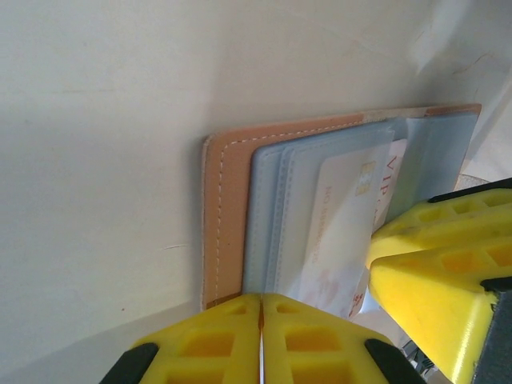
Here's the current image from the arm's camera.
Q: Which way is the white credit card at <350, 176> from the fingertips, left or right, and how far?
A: right: 2.8 centimetres
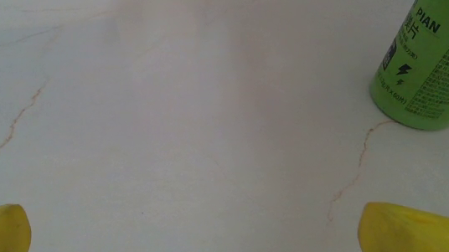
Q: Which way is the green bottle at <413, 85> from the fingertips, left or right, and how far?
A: right: 11.4 centimetres
